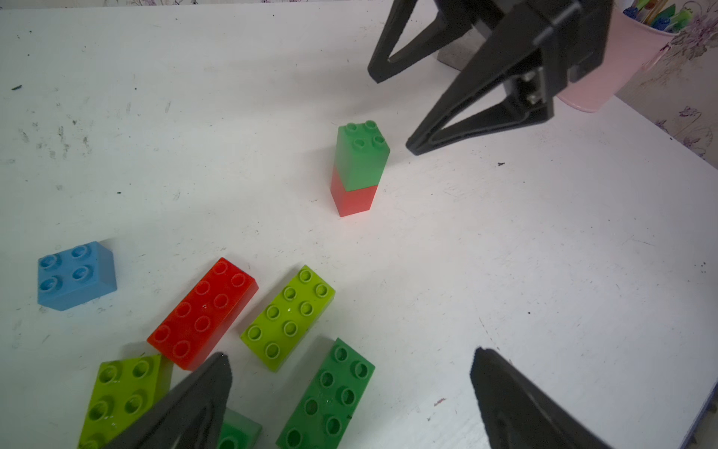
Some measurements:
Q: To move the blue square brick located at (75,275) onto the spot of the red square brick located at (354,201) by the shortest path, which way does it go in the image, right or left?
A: Right.
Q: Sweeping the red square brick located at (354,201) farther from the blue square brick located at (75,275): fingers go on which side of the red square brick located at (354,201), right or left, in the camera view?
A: Left.
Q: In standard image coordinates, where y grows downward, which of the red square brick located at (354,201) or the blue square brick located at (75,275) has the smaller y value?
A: The red square brick.
